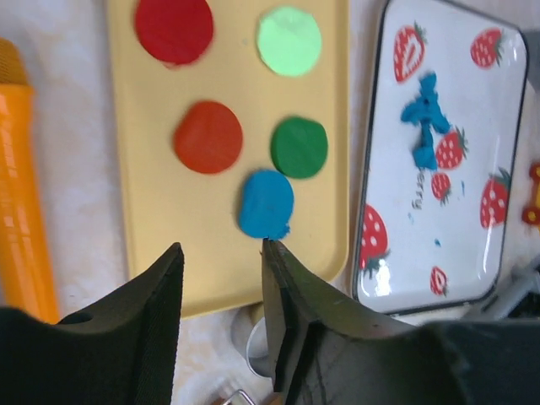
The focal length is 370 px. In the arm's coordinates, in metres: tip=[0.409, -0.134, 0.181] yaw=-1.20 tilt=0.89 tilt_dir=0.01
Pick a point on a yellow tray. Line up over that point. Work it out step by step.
Yellow tray: pixel (180, 202)
Going straight down, the gripper lands at: (150, 215)
Offset right in the image ≈ 0.026 m
Offset up in the image ≈ 0.010 m
Image right, in the arm's axes = (cos(yaw), sin(yaw)) = (cos(-1.20), sin(-1.20)) = (0.362, -0.932)
Image up, in the arm's axes = (-sin(yaw), cos(yaw)) = (0.932, 0.362)
Move = offset right · image right + offset up · image up = 0.026 · (0.362, -0.932) + 0.010 · (0.932, 0.362) = (0.019, -0.021) m
Target = tip + move = (0.409, -0.134) + (0.019, -0.021) = (0.428, -0.155) m
Length of the move = √(0.019² + (-0.021)²) = 0.028 m
Already lined up (within 0.02 m)? 0.028 ≥ 0.02, so no
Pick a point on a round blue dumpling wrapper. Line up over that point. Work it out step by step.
Round blue dumpling wrapper: pixel (267, 193)
Going straight down, the gripper lands at: (150, 215)
Offset right in the image ≈ 0.108 m
Offset up in the image ≈ 0.017 m
Image right, in the arm's axes = (cos(yaw), sin(yaw)) = (cos(-1.20), sin(-1.20)) = (0.362, -0.932)
Image up, in the arm's axes = (-sin(yaw), cos(yaw)) = (0.932, 0.362)
Move = offset right · image right + offset up · image up = 0.108 · (0.362, -0.932) + 0.017 · (0.932, 0.362) = (0.055, -0.095) m
Target = tip + move = (0.409, -0.134) + (0.055, -0.095) = (0.464, -0.229) m
Length of the move = √(0.055² + (-0.095)²) = 0.110 m
Already lined up (within 0.02 m)? 0.110 ≥ 0.02, so no
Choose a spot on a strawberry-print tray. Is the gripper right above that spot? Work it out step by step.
Strawberry-print tray: pixel (451, 54)
Going straight down, the gripper lands at: (150, 215)
Offset right in the image ≈ 0.357 m
Offset up in the image ≈ 0.178 m
Image right, in the arm's axes = (cos(yaw), sin(yaw)) = (cos(-1.20), sin(-1.20)) = (0.362, -0.932)
Image up, in the arm's axes = (-sin(yaw), cos(yaw)) = (0.932, 0.362)
Move = offset right · image right + offset up · image up = 0.357 · (0.362, -0.932) + 0.178 · (0.932, 0.362) = (0.295, -0.268) m
Target = tip + move = (0.409, -0.134) + (0.295, -0.268) = (0.704, -0.402) m
Length of the move = √(0.295² + (-0.268)²) = 0.399 m
Lined up (within 0.02 m)? 0.399 ≥ 0.02, so no
